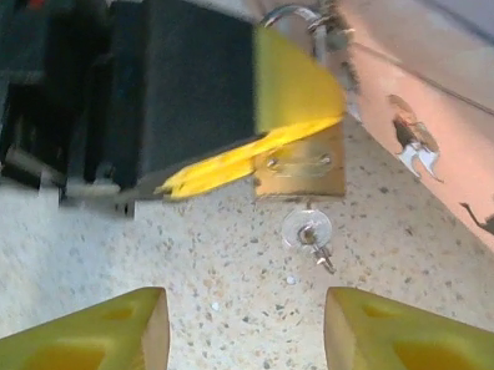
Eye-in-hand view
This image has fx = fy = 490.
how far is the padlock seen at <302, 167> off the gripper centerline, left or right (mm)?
Looks like 19 millimetres right.
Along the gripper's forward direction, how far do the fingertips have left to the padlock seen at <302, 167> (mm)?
Around 67 millimetres to go.
